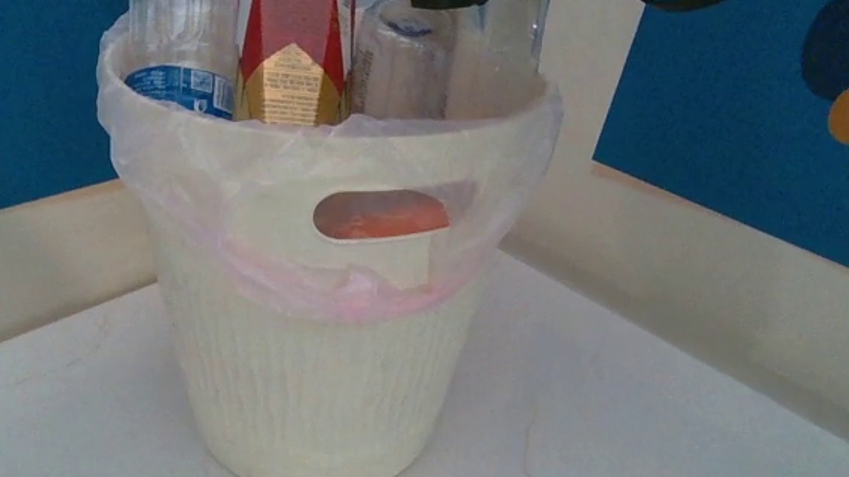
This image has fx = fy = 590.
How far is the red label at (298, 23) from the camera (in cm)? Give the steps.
Actual span ~ 4.9 cm
Edge pixels: (249, 16), (339, 30)
Span in pixels = sqrt((339 - 249)**2 + (30 - 16)**2) = 91 px
Depth = focal length * actual span / span in pixels = 590 * 4.9 / 91 = 31.8 cm
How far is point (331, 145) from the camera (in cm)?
26.6
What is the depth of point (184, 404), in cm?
51.9
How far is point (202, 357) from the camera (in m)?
0.383
